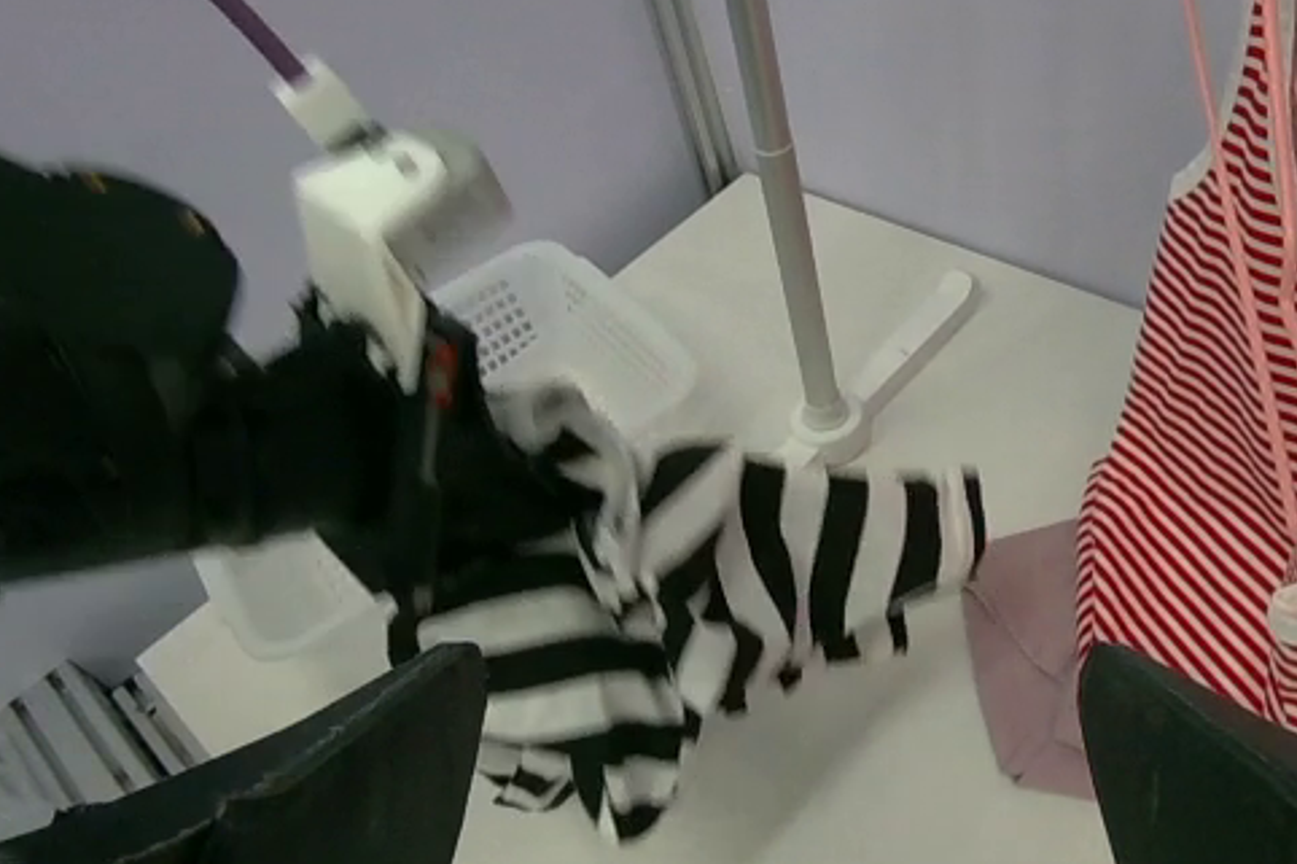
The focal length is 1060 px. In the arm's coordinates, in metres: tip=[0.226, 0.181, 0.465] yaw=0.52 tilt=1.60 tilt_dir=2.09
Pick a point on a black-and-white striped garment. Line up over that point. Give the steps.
Black-and-white striped garment: at (722, 571)
Going straight down, the gripper lands: below the picture
Offset right in the picture ≈ -0.069 m
Offset up in the picture ≈ 0.199 m
Picture right, in the arm's axes = (cos(yaw), sin(yaw)) = (cos(0.52), sin(0.52)) = (0.868, 0.497)
Picture up, in the arm's axes = (-sin(yaw), cos(yaw)) = (-0.497, 0.868)
Move = offset right × picture right + offset up × picture up = -0.069 × (0.868, 0.497) + 0.199 × (-0.497, 0.868) = (-0.159, 0.138) m
Target = tip + move = (0.226, 0.181) + (-0.159, 0.138) = (0.067, 0.319) m
Distance to move = √((-0.159)² + 0.138²) = 0.211 m
Lined up already (within 0.02 m)? 0.211 ≥ 0.02, so no
